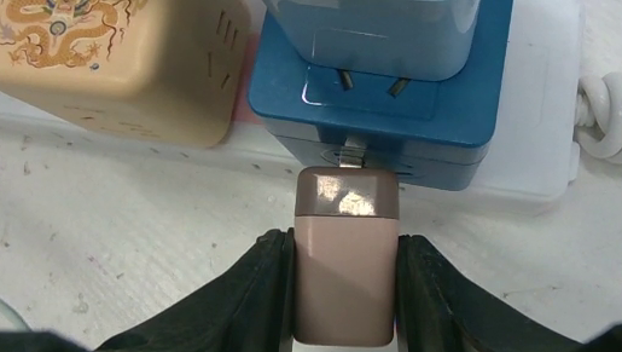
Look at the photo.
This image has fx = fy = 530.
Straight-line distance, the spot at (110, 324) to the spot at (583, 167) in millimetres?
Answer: 194
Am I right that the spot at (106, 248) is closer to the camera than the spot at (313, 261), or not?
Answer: No.
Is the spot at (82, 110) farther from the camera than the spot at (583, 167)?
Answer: No.
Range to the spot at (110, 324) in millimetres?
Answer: 213
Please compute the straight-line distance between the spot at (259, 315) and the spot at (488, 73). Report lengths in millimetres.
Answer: 71
